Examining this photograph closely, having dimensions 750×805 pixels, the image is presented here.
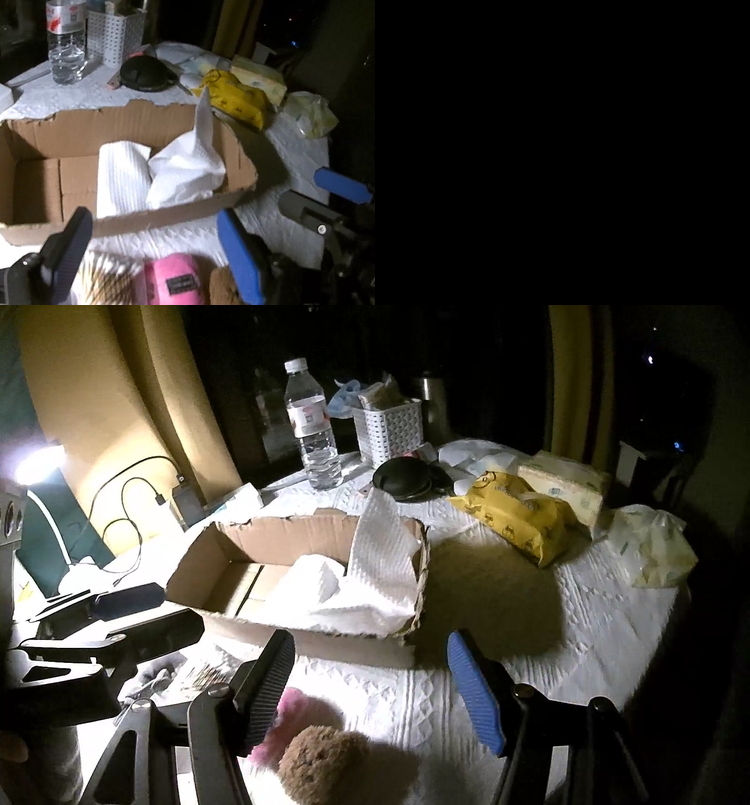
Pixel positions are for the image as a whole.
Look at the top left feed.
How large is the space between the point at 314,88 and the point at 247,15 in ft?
4.699

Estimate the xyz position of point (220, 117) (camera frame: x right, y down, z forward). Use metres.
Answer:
(0.061, -0.061, 0.420)

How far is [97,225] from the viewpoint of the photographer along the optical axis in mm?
177

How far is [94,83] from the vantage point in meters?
0.395

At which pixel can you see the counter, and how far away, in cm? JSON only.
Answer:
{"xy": [289, 143], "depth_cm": 43.2}

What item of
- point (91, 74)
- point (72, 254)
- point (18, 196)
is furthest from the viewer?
point (91, 74)

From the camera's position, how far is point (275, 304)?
0.059m

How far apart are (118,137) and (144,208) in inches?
3.79

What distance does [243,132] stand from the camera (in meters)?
0.412

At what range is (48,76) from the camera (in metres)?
0.380

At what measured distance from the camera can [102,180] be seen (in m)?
0.243

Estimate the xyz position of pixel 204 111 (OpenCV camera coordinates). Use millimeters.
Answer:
(20, -44, 259)

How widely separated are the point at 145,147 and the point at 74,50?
0.220 meters

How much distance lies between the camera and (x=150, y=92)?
16.39 inches

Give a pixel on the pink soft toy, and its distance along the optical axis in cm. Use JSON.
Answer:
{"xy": [177, 290], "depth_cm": 17.7}

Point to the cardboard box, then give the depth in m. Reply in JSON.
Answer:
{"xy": [39, 228], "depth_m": 0.146}

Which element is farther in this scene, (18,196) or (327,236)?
(18,196)

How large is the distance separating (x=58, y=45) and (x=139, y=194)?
278 mm

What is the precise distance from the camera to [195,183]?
9.68 inches

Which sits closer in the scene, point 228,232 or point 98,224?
point 228,232
